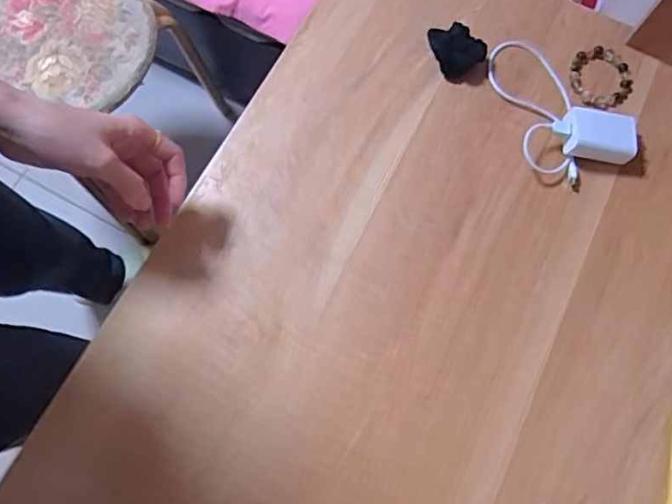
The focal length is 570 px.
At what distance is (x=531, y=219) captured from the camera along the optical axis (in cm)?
53.1

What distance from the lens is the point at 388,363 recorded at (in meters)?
0.506

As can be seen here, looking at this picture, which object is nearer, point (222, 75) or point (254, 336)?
point (254, 336)

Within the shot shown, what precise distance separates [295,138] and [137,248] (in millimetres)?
833

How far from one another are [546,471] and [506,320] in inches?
4.78

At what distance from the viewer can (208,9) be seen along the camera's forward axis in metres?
0.993

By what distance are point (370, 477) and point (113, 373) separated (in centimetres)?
22.8

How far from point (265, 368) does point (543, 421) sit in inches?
9.33

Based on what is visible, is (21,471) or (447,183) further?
(447,183)

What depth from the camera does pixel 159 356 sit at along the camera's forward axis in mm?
508

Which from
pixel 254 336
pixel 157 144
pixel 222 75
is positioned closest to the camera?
pixel 157 144

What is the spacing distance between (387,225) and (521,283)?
13.0 cm

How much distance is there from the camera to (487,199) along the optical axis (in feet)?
1.761

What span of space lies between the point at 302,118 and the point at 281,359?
0.230 meters

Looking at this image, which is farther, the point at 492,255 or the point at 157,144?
the point at 492,255

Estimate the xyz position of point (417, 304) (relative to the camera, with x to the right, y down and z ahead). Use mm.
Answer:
(72, 45, 517)

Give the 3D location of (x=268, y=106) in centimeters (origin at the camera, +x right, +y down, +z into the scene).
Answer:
(-6.8, -14.8, 56.8)

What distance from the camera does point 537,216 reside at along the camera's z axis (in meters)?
0.532

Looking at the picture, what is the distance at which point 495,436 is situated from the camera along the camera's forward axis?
494 millimetres

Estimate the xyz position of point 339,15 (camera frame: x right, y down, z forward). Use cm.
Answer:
(0.4, -24.8, 57.7)

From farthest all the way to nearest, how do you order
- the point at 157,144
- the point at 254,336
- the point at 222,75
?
the point at 222,75, the point at 254,336, the point at 157,144

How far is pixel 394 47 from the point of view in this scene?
1.870 feet

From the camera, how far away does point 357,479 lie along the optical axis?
486mm
